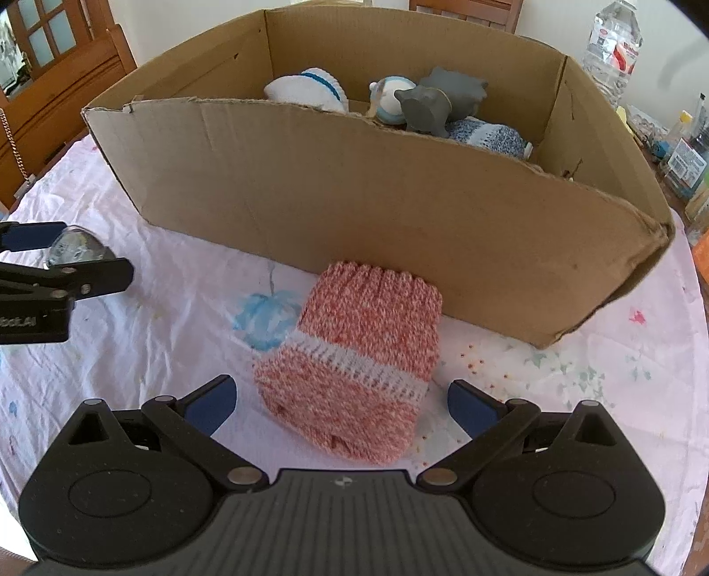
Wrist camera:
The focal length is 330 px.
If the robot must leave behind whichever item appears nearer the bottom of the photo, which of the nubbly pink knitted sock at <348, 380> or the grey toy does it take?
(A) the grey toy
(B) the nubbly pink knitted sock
(A)
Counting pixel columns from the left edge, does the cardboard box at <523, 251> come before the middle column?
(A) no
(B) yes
(A)
